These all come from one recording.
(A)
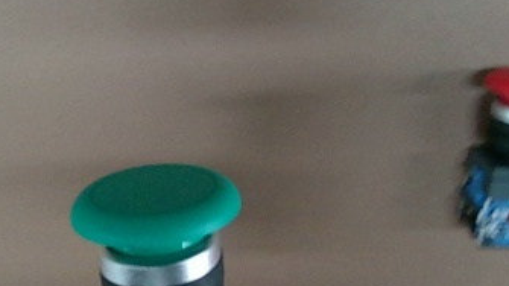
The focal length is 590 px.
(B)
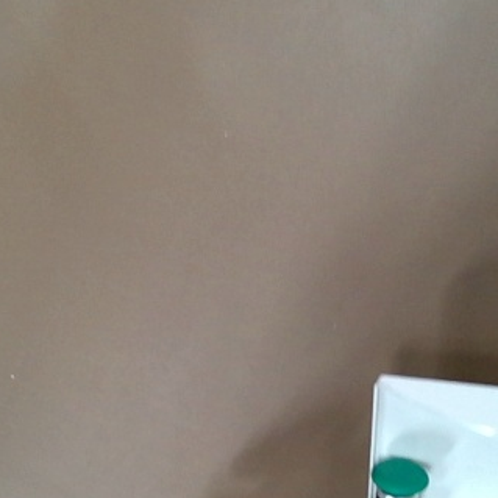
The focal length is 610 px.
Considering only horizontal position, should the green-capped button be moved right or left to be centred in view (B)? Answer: left
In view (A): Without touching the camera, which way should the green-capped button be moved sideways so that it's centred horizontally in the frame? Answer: right
